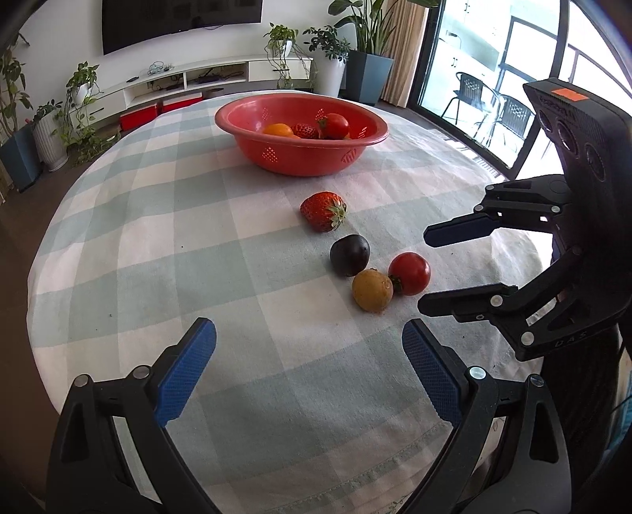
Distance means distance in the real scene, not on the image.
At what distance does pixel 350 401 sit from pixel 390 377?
2.9cm

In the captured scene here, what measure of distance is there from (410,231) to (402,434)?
17.3 centimetres

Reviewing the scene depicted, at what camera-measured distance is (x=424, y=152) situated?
0.34 metres

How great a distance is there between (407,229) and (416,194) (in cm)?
6.8

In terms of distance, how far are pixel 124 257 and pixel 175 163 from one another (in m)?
0.15

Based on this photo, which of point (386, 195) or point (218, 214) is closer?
point (218, 214)

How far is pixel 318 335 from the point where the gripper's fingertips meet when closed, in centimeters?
2.2

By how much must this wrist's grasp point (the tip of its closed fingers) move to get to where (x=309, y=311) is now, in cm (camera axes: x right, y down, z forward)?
(0.1, 0.3, 2.4)

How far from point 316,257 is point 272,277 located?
0.121 feet

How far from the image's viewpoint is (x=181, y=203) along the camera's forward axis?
0.683 feet

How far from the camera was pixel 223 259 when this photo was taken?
17.4 centimetres

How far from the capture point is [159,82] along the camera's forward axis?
1.39 metres

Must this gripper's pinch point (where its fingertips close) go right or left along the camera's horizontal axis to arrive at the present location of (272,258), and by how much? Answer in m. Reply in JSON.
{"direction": "left", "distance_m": 0.026}

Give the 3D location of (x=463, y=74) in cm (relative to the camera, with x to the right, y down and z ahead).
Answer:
(160.2, -184.1, 160.5)

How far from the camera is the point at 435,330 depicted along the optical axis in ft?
0.49

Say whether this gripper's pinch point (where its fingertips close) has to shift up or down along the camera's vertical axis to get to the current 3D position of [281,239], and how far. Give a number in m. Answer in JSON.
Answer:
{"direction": "up", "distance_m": 0.046}

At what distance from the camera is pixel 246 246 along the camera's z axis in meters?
0.18

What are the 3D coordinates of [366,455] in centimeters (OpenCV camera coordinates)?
(3.1, 10.8, 9.3)

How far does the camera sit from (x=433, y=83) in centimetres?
198.2

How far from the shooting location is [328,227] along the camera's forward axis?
0.619ft

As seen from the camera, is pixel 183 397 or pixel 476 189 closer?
pixel 183 397

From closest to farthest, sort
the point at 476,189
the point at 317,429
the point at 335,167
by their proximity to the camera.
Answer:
the point at 317,429 < the point at 335,167 < the point at 476,189

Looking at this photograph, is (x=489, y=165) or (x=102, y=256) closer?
(x=102, y=256)

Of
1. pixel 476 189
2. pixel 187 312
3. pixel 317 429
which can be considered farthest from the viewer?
pixel 476 189

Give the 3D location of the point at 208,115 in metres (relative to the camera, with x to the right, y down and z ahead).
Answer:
(-0.183, -0.252, 0.370)

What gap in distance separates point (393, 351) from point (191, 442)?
0.13m

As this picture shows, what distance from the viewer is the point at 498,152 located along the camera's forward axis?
1670 millimetres
